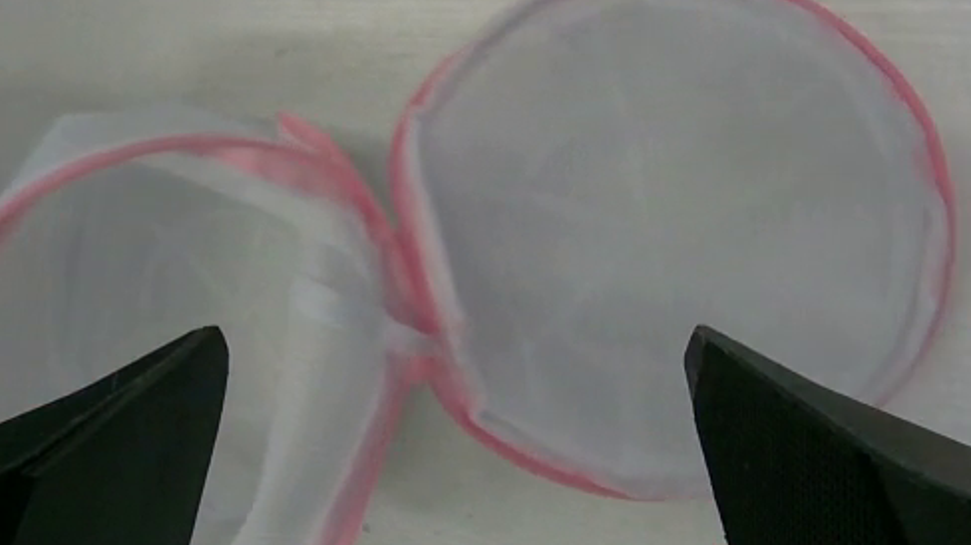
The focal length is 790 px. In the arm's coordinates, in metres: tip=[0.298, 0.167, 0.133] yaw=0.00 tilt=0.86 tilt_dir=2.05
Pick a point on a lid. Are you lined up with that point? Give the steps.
Lid: at (681, 215)
Going straight down, the gripper lands at: (628, 234)
Error right in the image ≈ 0.017 m
Error up in the image ≈ 0.007 m
Image right, in the arm's axes = (cos(yaw), sin(yaw)) = (cos(0.00), sin(0.00)) = (1.000, 0.000)
Image up, in the arm's axes = (-sin(yaw), cos(yaw)) = (0.000, 1.000)
Move = error right * image right + error up * image up = 0.017 * (1.000, 0.000) + 0.007 * (0.000, 1.000) = (0.017, 0.007) m
Target = tip + move = (0.298, 0.167) + (0.017, 0.007) = (0.315, 0.174) m
Length of the move = sqrt(0.017^2 + 0.007^2) = 0.018 m
Lined up (within 0.02 m)? 0.018 < 0.02, so yes
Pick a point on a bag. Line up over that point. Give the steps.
Bag: at (146, 313)
Going straight down, the gripper lands at: (628, 234)
Error right in the image ≈ -0.218 m
Error up in the image ≈ -0.051 m
Image right, in the arm's axes = (cos(yaw), sin(yaw)) = (cos(0.00), sin(0.00)) = (1.000, 0.000)
Image up, in the arm's axes = (-sin(yaw), cos(yaw)) = (0.000, 1.000)
Move = error right * image right + error up * image up = -0.218 * (1.000, 0.000) + (-0.051) * (0.000, 1.000) = (-0.218, -0.051) m
Target = tip + move = (0.298, 0.167) + (-0.218, -0.051) = (0.080, 0.116) m
Length of the move = sqrt((-0.218)^2 + (-0.051)^2) = 0.224 m
Lined up already (within 0.02 m)? 0.224 >= 0.02, so no
